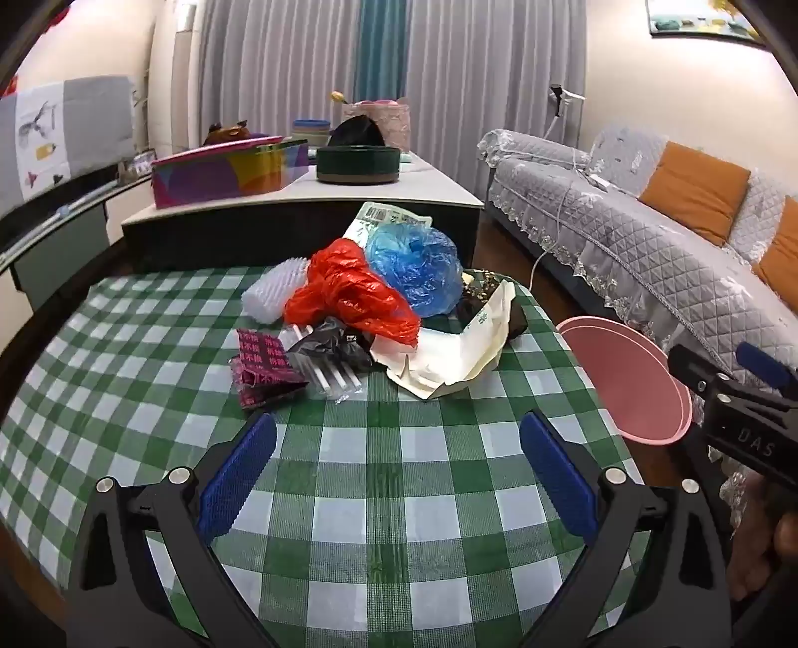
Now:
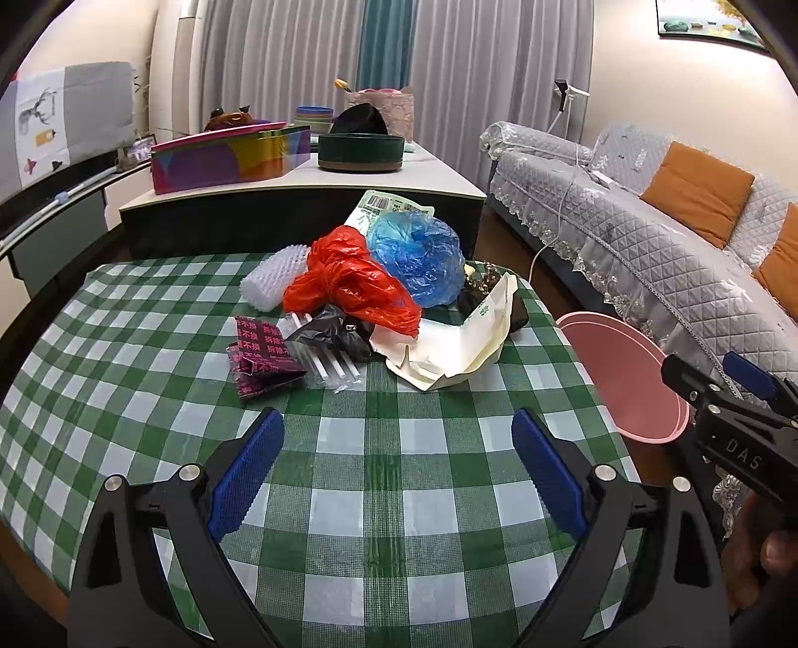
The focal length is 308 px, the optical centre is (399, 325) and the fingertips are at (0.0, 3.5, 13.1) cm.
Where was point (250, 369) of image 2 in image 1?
[253, 381]
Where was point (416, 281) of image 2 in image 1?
[415, 291]
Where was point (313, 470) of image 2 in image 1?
[316, 479]
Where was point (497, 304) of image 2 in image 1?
[494, 311]
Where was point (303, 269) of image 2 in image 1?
[303, 282]
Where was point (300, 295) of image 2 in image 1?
[301, 307]
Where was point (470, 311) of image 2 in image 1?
[469, 319]
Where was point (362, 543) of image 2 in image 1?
[365, 550]
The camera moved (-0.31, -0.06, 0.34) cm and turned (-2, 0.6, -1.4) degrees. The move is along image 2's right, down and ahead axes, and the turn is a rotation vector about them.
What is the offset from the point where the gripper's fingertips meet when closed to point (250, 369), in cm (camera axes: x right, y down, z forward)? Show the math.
Match in image 1: (253, 381)
Lens distortion: small
Corrected for the turn = (253, 381) rotated by (2, -0.6, 1.4) degrees = (249, 367)
Shift in y = 367 - 369 = -2 px, too small to triangulate
Depth ≈ 20.9 cm
Right of the camera ≈ -11.1 cm
Down from the camera ≈ 3.3 cm
From the fingertips = (right, down, depth) - fingertips = (-11.1, 3.3, 20.9) - (0.0, 3.5, 13.1) = (-11.1, -0.2, 7.8) cm
Would the fingertips close on that exact spot? no
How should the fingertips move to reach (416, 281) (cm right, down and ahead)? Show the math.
Match in image 1: (415, 291)
Lens distortion: small
Corrected for the turn = (415, 291) rotated by (2, -0.6, 1.4) degrees = (413, 280)
Shift in x = 413 - 416 = -3 px, too small to triangulate
Depth ≈ 30.0 cm
Right of the camera = (x - centre x) * depth / focal length = (416 - 399) * 30.0 / 308 = 1.7 cm
Down from the camera = (y - centre y) * depth / focal length = (281 - 325) * 30.0 / 308 = -4.3 cm
From the fingertips = (right, down, depth) - fingertips = (1.7, -4.3, 30.0) - (0.0, 3.5, 13.1) = (1.7, -7.8, 16.9) cm
Would the fingertips close on that exact spot? no
